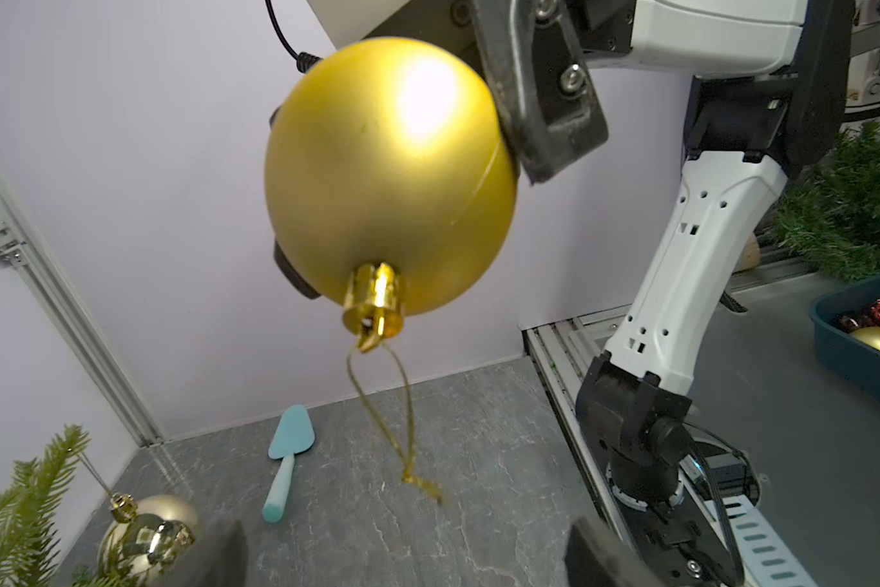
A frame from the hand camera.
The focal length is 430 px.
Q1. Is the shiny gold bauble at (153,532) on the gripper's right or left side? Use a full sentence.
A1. The shiny gold bauble at (153,532) lies to the gripper's left.

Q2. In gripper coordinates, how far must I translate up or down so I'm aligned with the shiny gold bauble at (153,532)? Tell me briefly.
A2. Shift 14.6 centimetres down.

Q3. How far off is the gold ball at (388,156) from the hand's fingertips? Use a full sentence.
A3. The gold ball at (388,156) sits 7.6 centimetres from the gripper's fingertips.

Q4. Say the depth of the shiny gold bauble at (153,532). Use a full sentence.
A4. The distance from the camera to the shiny gold bauble at (153,532) is 25.9 centimetres.

